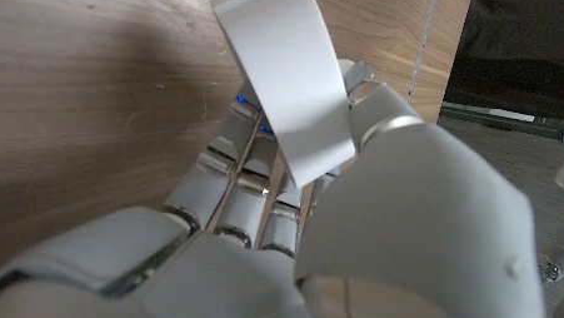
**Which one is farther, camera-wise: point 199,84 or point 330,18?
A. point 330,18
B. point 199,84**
A

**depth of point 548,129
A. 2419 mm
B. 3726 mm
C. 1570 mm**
C

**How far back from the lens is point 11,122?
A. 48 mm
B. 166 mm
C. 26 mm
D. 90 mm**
B

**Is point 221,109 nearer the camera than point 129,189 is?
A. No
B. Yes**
A

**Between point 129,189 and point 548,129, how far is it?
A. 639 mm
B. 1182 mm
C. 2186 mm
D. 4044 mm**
C

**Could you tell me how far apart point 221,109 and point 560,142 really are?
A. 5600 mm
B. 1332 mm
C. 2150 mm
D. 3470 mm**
C

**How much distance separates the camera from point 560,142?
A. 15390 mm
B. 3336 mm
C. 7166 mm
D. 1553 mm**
D

